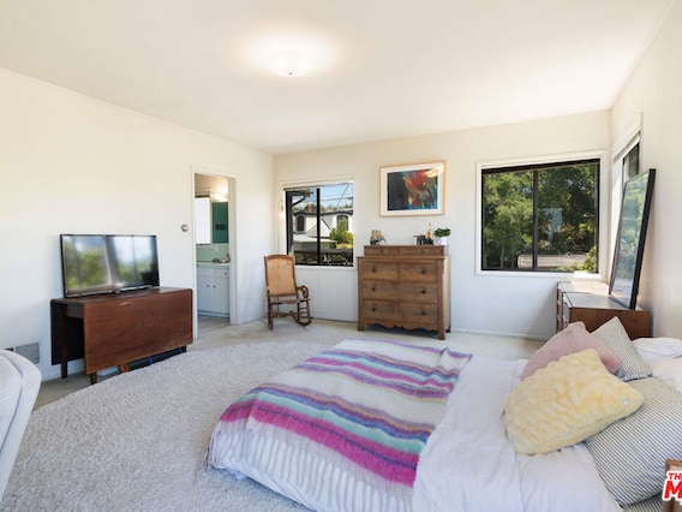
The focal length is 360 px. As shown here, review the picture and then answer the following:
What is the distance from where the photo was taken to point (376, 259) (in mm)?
4866

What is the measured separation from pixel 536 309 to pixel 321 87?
143 inches

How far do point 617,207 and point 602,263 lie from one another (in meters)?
0.67

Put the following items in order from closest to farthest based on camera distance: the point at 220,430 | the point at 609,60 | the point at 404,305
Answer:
the point at 220,430, the point at 609,60, the point at 404,305

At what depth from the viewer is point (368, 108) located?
3.96 m

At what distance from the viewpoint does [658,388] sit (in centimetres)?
136

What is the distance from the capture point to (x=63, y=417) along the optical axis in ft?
8.34

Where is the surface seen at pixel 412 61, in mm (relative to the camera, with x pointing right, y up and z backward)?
(580, 1576, -2915)

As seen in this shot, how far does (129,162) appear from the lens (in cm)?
392

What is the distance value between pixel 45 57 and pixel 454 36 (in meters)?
3.15

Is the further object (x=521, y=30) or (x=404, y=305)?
(x=404, y=305)

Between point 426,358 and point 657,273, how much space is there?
1.68 metres

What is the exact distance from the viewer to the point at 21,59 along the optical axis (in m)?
2.82

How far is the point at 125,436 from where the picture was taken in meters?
2.30

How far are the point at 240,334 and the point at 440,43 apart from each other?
4.03m

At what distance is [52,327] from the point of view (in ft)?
10.8

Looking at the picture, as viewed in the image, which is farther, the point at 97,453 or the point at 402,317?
the point at 402,317

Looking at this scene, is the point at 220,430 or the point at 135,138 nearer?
the point at 220,430

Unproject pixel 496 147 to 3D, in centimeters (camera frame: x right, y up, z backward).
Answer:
(198, 139, -459)

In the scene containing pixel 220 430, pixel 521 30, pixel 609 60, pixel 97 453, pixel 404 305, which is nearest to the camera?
pixel 220 430

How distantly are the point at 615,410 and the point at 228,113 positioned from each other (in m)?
4.19

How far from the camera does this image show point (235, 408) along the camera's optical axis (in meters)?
1.84

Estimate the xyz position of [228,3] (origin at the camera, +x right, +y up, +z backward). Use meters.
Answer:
(-0.69, 1.55, -2.18)
